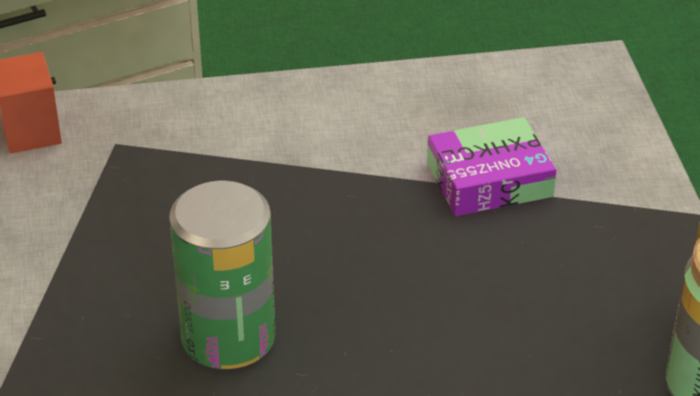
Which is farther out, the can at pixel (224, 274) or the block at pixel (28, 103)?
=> The block, it's more distant.
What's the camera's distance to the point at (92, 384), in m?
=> The point at (92, 384) sits about 1.10 m away.
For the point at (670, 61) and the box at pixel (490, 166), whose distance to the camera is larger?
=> Farther: the point at (670, 61)
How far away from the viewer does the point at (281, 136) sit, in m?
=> It's 1.31 m away.
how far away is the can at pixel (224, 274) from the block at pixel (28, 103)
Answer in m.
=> Close to 0.30 m.
